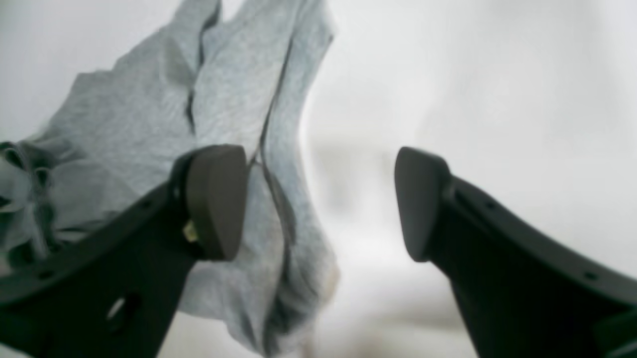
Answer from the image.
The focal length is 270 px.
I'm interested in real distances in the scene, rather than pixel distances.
Input: Please determine how far apart point 485,42 and point 345,33 are.
Output: 3.1 inches
Input: Please determine how far apart point 443,147 and point 493,75 are.
Output: 1.7 inches
Input: Please determine how far apart point 292,19 and point 408,73 are.
Output: 3.3 inches
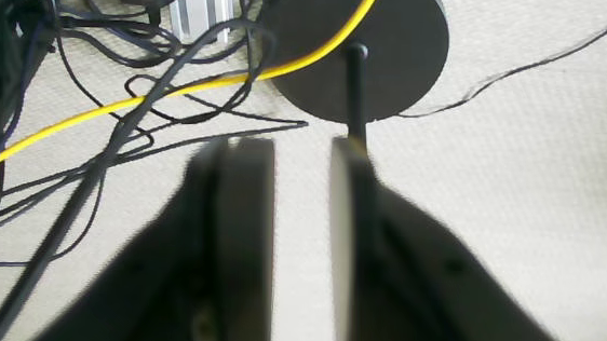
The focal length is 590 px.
Input: Please determine how far apart point 528,277 and point 199,16 are.
Output: 30.5 inches
Input: Please determine how far apart point 543,122 and point 271,98 are.
Output: 14.9 inches
Input: Please determine how far apart point 482,329 and point 129,173 are.
Output: 36.3 inches
